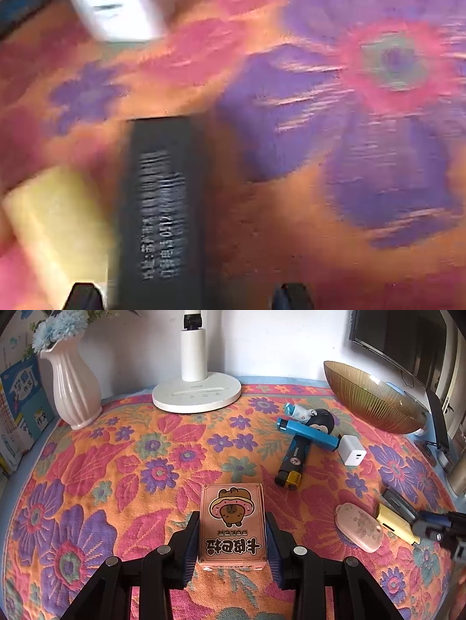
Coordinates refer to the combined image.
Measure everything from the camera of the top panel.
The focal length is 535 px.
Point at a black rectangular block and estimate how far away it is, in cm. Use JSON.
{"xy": [165, 242], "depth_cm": 12.7}
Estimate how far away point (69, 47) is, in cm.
21.2
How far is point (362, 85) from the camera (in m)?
0.157
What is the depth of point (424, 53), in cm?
15.7
